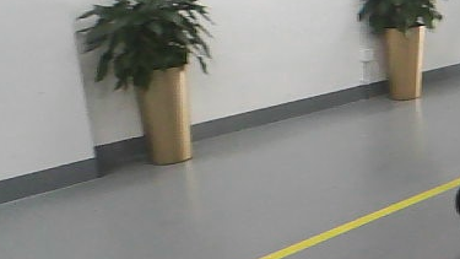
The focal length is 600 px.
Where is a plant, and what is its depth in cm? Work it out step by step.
Location: (149, 31)
Edges: (85, 38), (205, 38)
Size in pixels = 205 − 85 = 120 px
True size ≈ 62.1 cm
Depth = focal length × true size / size in pixels = 600 × 62.1 / 120 = 310.5 cm
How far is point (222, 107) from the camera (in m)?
3.729
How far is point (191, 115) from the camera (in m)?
3.603
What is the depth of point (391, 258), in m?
2.111
